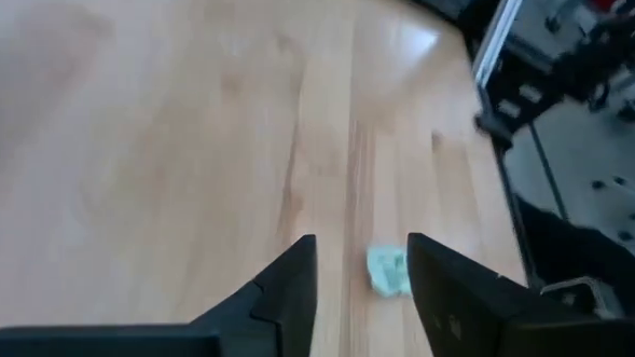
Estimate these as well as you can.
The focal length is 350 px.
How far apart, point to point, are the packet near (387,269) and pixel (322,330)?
6 centimeters
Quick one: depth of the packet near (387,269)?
24 centimeters
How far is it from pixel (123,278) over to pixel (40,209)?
5 centimeters
